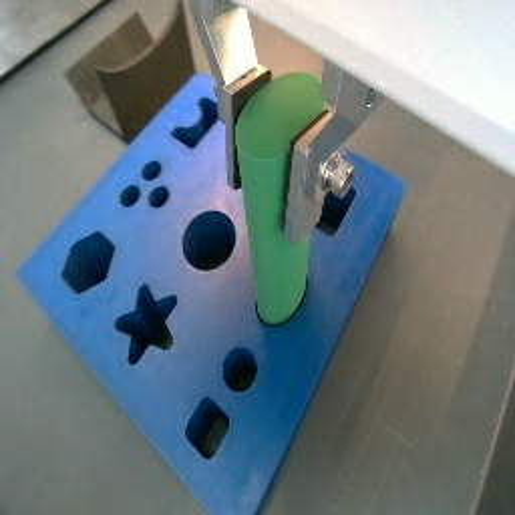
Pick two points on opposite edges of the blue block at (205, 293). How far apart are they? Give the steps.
Real size ≈ 23.4 cm
Edges: (64, 220), (328, 357)
Size in pixels = √((328 − 64)² + (357 − 220)²) = 297 px
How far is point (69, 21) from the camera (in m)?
0.485
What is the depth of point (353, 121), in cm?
10.0
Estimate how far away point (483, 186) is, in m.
0.320
